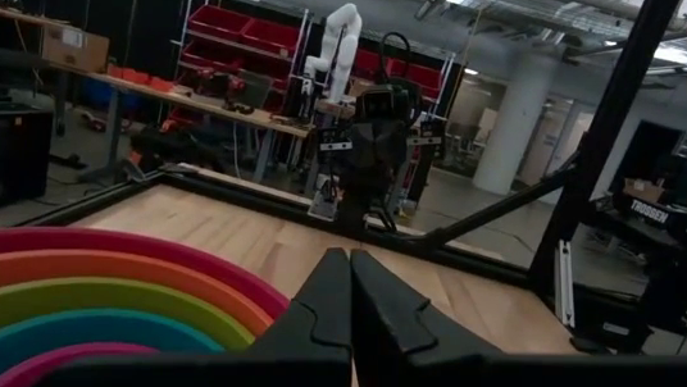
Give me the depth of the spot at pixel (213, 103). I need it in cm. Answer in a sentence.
From the viewpoint of this photo, the spot at pixel (213, 103) is 294.3cm away.

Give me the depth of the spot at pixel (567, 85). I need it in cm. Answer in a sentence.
From the viewpoint of this photo, the spot at pixel (567, 85) is 495.6cm away.

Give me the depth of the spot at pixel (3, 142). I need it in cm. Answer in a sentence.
From the viewpoint of this photo, the spot at pixel (3, 142) is 221.6cm away.

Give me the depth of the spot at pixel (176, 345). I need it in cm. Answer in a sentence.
From the viewpoint of this photo, the spot at pixel (176, 345) is 26.3cm away.

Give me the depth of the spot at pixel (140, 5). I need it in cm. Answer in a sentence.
From the viewpoint of this photo, the spot at pixel (140, 5) is 357.7cm away.

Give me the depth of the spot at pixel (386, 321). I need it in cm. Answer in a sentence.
From the viewpoint of this photo, the spot at pixel (386, 321) is 7.2cm away.

